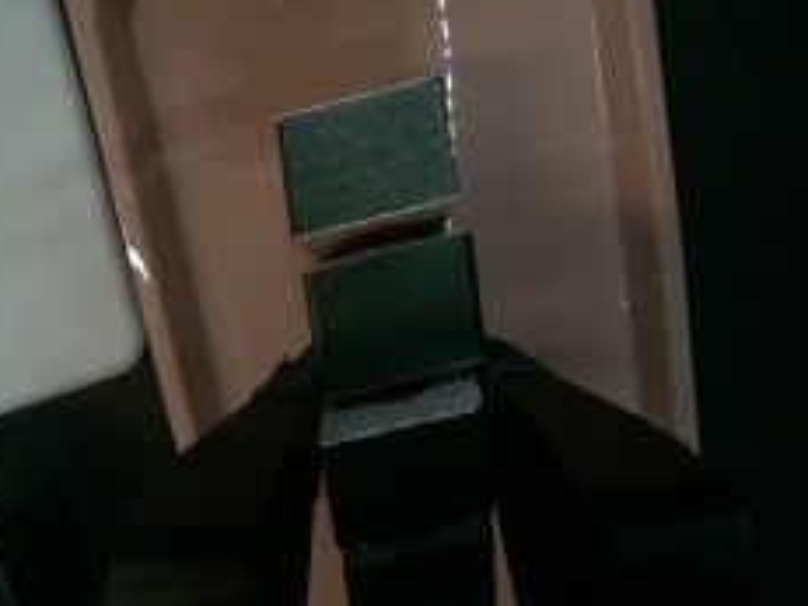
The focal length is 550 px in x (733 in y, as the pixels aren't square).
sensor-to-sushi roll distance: 10.6 cm.
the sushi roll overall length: 3.2 cm.
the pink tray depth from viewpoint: 16.2 cm.
